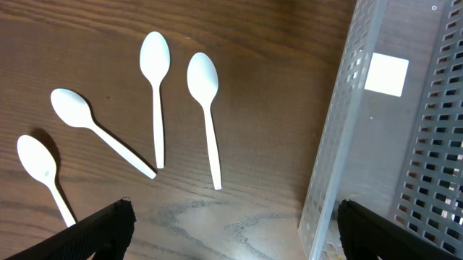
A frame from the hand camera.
How far is it, along the gripper's heading, from the fingertips to the white spoon at [155, 56]? Measure in cm. Digits only.
Answer: 22.5
Is the white spoon at [155, 56] leftward or rightward of the gripper?
Answer: left
In the gripper frame, how far must I translate up or down so I'm aligned with the white spoon at [155, 56]? Measure in cm.
Answer: 2.7 up
